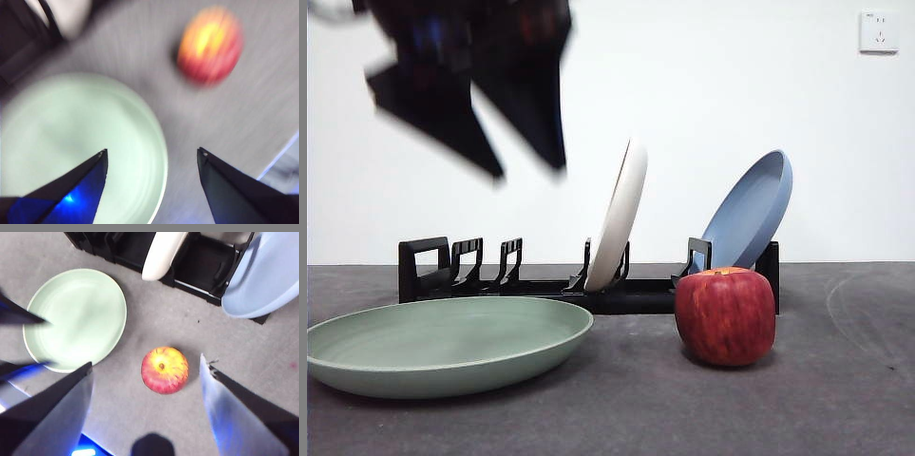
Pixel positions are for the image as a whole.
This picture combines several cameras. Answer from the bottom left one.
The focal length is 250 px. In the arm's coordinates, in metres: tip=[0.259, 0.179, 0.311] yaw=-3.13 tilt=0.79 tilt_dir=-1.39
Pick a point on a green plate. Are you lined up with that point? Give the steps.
Green plate: pixel (77, 317)
Going straight down, the gripper lands at: (178, 408)
Gap right in the picture ≈ -0.184 m
Gap up in the picture ≈ 0.165 m
Picture right, in the arm's axes = (cos(yaw), sin(yaw)) = (cos(-3.13), sin(-3.13)) = (-1.000, -0.012)
Picture up, in the arm's axes = (-sin(yaw), cos(yaw)) = (0.012, -1.000)
Move = gap right · picture right + gap up · picture up = -0.184 · (-1.000, -0.012) + 0.165 · (0.012, -1.000) = (0.186, -0.163) m
Target = tip + move = (0.259, 0.179) + (0.186, -0.163) = (0.445, 0.016) m
Length of the move = √(0.186² + (-0.163)²) = 0.247 m
Lined up (within 0.02 m)? 0.247 ≥ 0.02, so no
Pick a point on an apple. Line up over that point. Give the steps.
Apple: pixel (165, 368)
Going straight down, the gripper lands at: (178, 408)
Gap right in the picture ≈ -0.012 m
Gap up in the picture ≈ 0.050 m
Picture right, in the arm's axes = (cos(yaw), sin(yaw)) = (cos(-3.13), sin(-3.13)) = (-1.000, -0.012)
Picture up, in the arm's axes = (-sin(yaw), cos(yaw)) = (0.012, -1.000)
Move = gap right · picture right + gap up · picture up = -0.012 · (-1.000, -0.012) + 0.050 · (0.012, -1.000) = (0.013, -0.050) m
Target = tip + move = (0.259, 0.179) + (0.013, -0.050) = (0.272, 0.129) m
Length of the move = √(0.013² + (-0.050)²) = 0.052 m
Lined up before moving (within 0.02 m)? 0.052 ≥ 0.02, so no
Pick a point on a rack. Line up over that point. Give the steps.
Rack: pixel (133, 241)
Going straight down, the gripper lands at: (178, 408)
Gap right in the picture ≈ -0.075 m
Gap up in the picture ≈ 0.320 m
Picture right, in the arm's axes = (cos(yaw), sin(yaw)) = (cos(-3.13), sin(-3.13)) = (-1.000, -0.012)
Picture up, in the arm's axes = (-sin(yaw), cos(yaw)) = (0.012, -1.000)
Move = gap right · picture right + gap up · picture up = -0.075 · (-1.000, -0.012) + 0.320 · (0.012, -1.000) = (0.079, -0.319) m
Target = tip + move = (0.259, 0.179) + (0.079, -0.319) = (0.338, -0.140) m
Length of the move = √(0.079² + (-0.319)²) = 0.329 m
Lined up before moving (within 0.02 m)? 0.329 ≥ 0.02, so no
